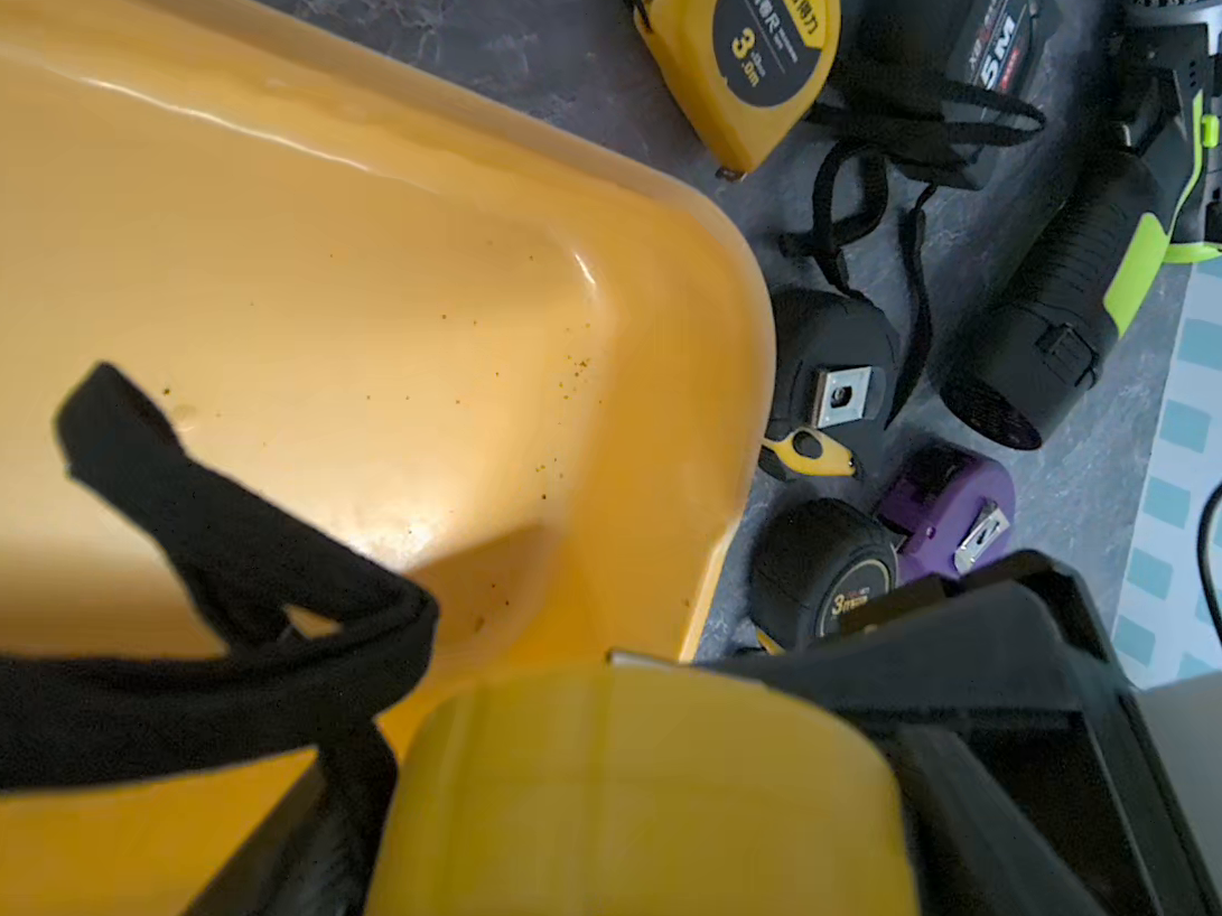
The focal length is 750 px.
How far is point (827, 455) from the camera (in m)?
0.275
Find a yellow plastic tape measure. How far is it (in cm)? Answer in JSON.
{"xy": [647, 840], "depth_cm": 6.9}
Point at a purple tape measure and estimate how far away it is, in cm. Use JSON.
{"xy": [945, 507], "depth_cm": 34.7}
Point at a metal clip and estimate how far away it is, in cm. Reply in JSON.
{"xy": [827, 379], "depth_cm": 25.8}
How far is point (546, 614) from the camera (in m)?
0.247
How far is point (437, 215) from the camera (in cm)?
19.9
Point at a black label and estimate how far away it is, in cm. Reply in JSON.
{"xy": [751, 35], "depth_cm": 21.5}
